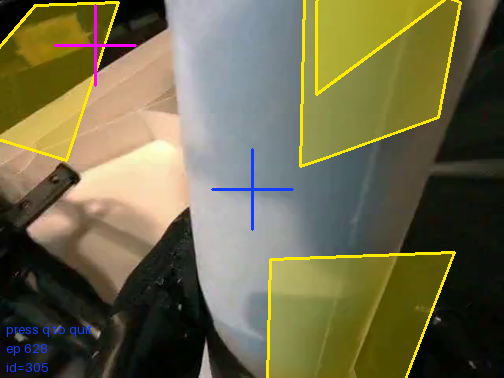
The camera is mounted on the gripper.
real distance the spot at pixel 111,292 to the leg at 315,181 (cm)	23
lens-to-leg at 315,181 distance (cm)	5
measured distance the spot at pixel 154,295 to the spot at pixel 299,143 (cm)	4
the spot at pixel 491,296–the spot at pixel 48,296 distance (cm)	29
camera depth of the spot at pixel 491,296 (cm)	20
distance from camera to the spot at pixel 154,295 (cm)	6
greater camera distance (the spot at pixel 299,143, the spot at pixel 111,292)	spot at pixel 111,292
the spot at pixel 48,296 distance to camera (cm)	21
